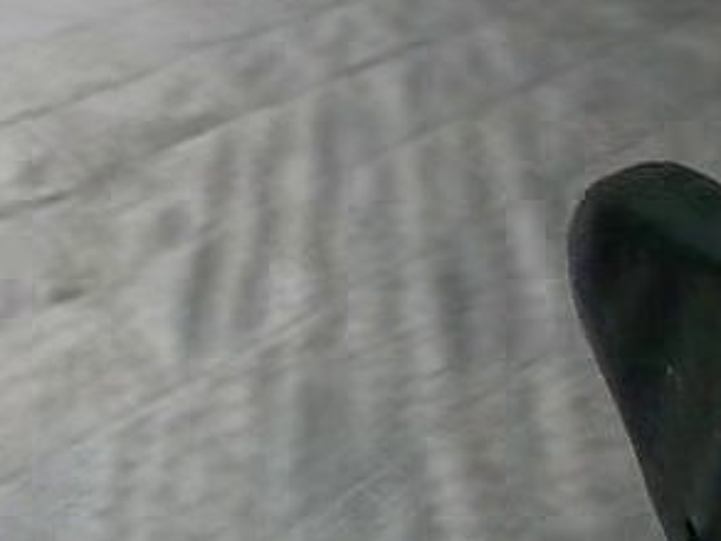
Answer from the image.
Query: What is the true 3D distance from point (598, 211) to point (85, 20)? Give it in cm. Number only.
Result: 77.2
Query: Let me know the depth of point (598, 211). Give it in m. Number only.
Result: 0.099
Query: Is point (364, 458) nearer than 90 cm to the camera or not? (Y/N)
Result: Y
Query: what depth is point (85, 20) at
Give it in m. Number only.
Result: 0.802
